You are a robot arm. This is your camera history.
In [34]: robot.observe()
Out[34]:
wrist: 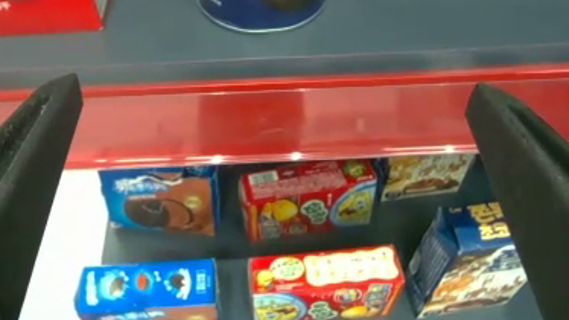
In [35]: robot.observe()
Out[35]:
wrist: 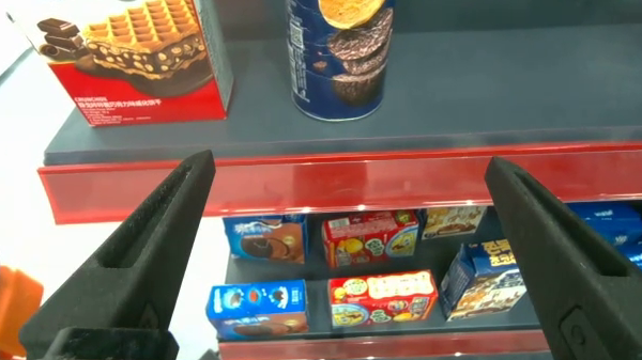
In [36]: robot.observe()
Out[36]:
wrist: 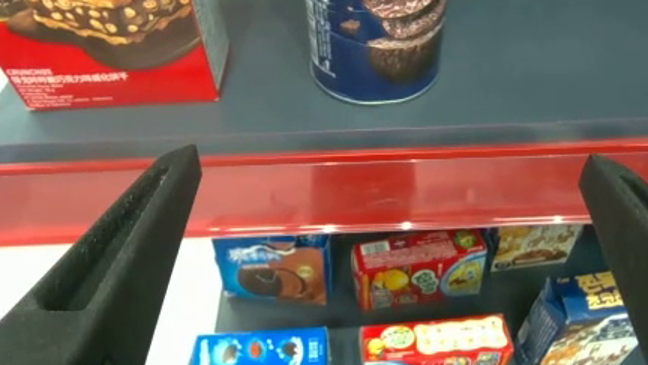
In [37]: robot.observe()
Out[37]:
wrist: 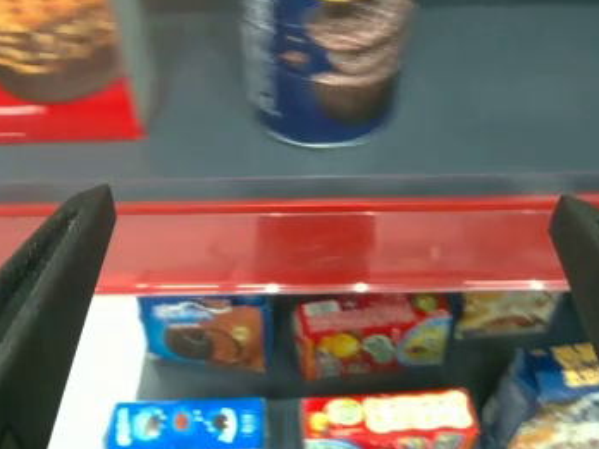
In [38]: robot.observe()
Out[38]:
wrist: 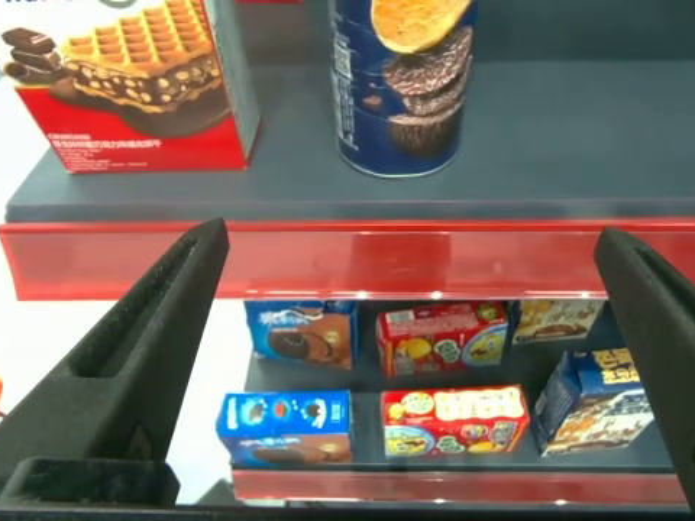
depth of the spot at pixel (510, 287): 0.223 meters.
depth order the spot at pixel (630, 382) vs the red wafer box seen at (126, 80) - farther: The spot at pixel (630, 382).
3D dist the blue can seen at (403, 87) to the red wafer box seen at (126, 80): 0.121 meters.
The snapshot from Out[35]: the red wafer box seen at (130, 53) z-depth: 0.202 meters.
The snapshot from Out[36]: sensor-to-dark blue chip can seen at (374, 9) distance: 0.199 meters.
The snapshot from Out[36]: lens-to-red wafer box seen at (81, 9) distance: 0.209 meters.
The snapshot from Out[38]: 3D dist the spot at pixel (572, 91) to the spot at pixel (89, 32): 0.248 meters.
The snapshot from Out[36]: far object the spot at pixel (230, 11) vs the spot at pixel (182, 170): The spot at pixel (230, 11).
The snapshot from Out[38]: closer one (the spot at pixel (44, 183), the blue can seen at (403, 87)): The blue can seen at (403, 87).
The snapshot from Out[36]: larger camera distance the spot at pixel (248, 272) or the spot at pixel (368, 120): The spot at pixel (248, 272).
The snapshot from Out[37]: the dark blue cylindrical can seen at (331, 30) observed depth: 0.198 meters.
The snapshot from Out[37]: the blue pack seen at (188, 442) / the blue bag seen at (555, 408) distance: 0.289 meters.
